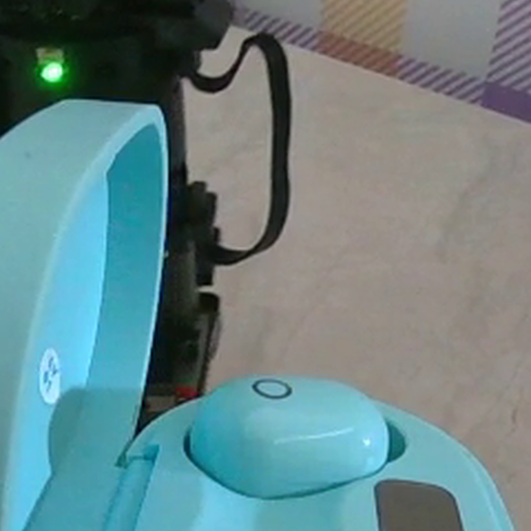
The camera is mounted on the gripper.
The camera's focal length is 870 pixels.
Compared with panning right, does panning the camera left carry less or more chance of the lid blocking the middle of the view?
a. less
b. more
b. more
Taking min over x of the image's centre point and the lid, which would be picked, the centre or the object?
a. the centre
b. the object
b. the object
Which wording, farther from or closer to, turns 'the lid is ___ the lens than the earbud at (271, 436)' into a correct statement?
a. farther from
b. closer to
b. closer to
